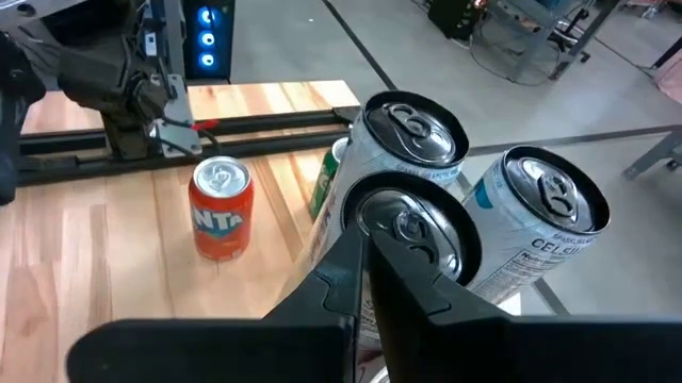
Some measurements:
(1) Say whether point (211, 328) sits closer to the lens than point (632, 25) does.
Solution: yes
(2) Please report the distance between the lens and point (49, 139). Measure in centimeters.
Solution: approximately 44 centimeters
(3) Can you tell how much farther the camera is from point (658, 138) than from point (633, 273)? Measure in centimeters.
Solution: approximately 106 centimeters
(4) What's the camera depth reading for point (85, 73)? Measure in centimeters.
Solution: approximately 35 centimeters
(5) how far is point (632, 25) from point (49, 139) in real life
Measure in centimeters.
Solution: approximately 603 centimeters
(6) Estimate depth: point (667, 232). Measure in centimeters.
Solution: approximately 200 centimeters
